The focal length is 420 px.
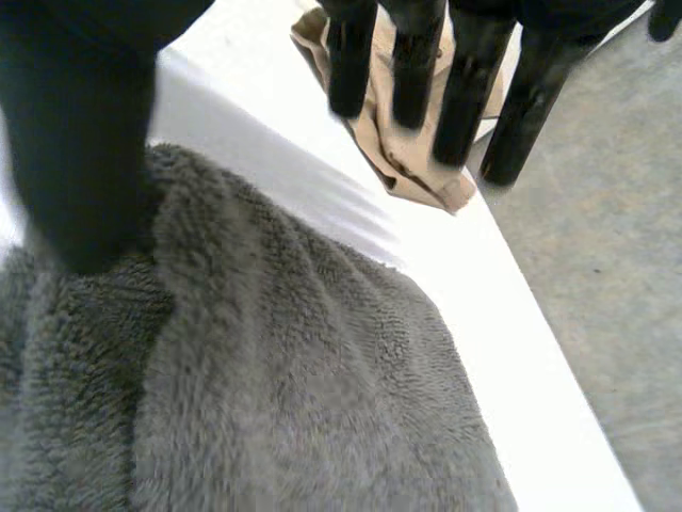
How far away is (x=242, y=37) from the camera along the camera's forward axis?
38.7 centimetres

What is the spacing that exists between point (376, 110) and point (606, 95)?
0.48 metres

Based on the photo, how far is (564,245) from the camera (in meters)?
0.68

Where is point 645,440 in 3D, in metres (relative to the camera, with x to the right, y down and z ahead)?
(0.388, 0.236, 0.525)

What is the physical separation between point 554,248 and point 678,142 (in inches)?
8.75

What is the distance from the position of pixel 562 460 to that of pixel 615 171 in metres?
0.47

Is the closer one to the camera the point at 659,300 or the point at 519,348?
the point at 519,348

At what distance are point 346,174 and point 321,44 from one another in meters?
0.20

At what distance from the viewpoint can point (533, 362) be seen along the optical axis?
1.613 ft

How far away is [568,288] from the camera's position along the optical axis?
0.65m

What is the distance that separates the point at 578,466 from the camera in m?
0.42

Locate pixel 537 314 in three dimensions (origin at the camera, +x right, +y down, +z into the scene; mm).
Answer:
(304, 94, 636)

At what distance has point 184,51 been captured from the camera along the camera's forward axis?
11.92 inches

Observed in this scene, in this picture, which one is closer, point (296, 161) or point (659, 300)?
point (296, 161)

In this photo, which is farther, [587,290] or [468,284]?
[587,290]

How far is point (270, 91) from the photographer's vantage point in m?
0.37

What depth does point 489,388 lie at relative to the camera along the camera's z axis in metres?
0.36

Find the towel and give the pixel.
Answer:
(299, 373)
